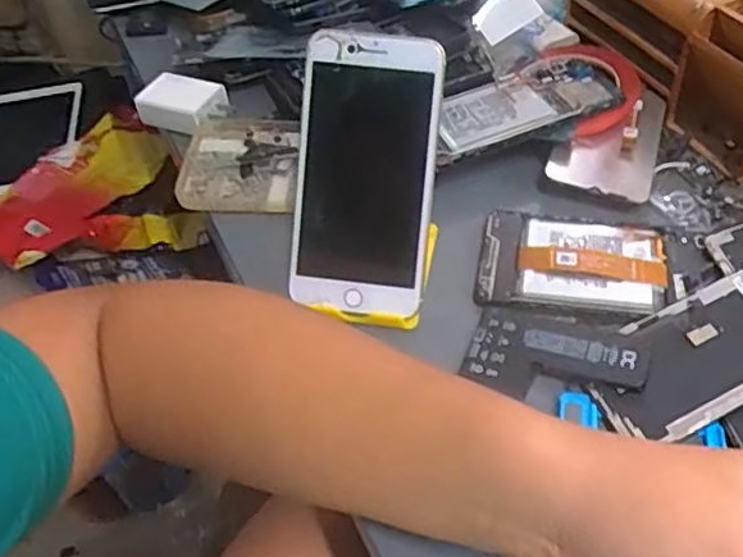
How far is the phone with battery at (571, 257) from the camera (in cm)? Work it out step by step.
Edges: (479, 256), (669, 271)
True size: about 11.6 cm
Apparent size = sqrt((669 - 479)^2 + (271 - 256)^2) = 191 px
Focal length: about 720 px
Distance from the camera = focal length * true size / apparent size = 720 * 11.6 / 191 = 43.7 cm
